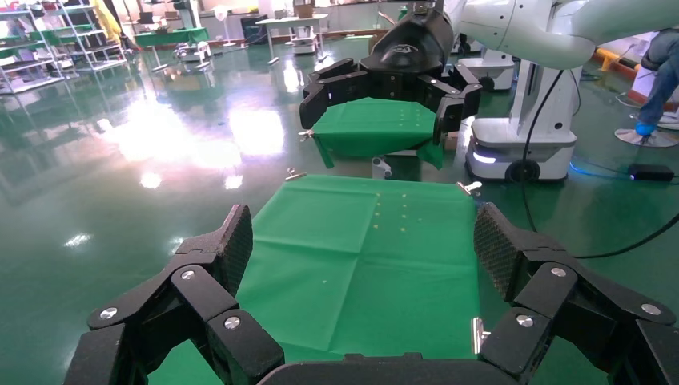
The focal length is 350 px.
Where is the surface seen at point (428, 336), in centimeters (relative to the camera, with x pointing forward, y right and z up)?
(64.9, 16.5, -26.1)

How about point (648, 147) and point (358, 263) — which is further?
point (648, 147)

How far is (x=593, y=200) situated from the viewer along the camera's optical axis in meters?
1.748

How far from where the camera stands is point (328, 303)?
719 millimetres

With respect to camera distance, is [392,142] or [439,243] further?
[392,142]

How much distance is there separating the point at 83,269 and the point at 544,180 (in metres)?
2.410

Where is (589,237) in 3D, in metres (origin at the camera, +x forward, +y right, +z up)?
(1.510, 1.090, -0.179)

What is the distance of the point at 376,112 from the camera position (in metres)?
1.697

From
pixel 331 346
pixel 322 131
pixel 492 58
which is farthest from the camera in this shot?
pixel 492 58

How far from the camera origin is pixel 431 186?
3.584 feet

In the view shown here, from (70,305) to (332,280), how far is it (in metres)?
1.370

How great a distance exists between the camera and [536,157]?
1814 millimetres

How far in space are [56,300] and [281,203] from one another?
1237 millimetres

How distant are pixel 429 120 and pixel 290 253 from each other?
3.465 ft

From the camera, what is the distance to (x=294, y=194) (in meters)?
1.076

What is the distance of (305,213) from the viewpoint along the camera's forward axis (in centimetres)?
99.1

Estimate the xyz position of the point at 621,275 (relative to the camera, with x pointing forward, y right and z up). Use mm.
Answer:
(1315, 1072, -300)

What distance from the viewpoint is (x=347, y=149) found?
61.86 inches

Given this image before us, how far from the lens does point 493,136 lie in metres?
1.831

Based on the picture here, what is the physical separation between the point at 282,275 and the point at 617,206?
176.0 centimetres

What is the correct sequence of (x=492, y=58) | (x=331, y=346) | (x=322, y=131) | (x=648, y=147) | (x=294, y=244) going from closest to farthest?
(x=331, y=346) < (x=294, y=244) < (x=322, y=131) < (x=648, y=147) < (x=492, y=58)

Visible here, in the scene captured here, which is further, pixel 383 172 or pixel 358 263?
pixel 383 172

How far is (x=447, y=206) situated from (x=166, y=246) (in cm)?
147.4
